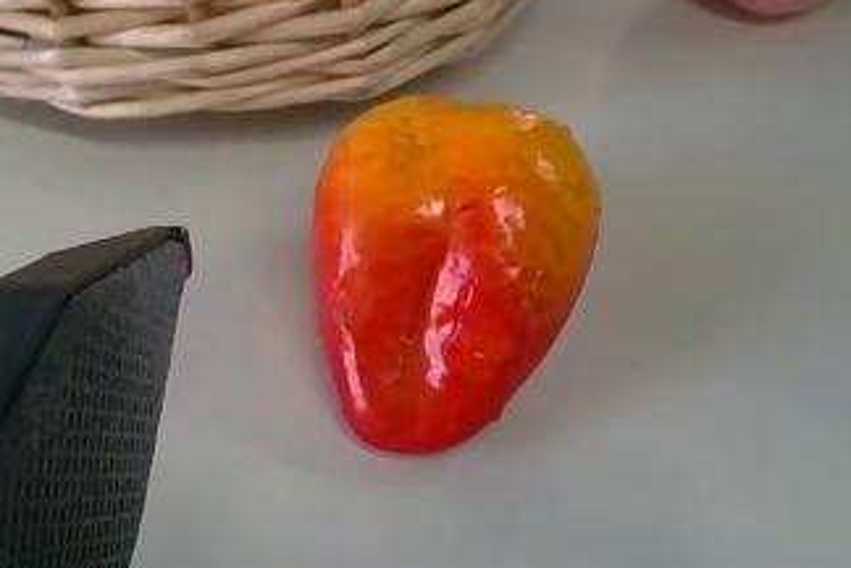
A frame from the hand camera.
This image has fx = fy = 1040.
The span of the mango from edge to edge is 50 millimeters.
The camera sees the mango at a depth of 182 millimeters.
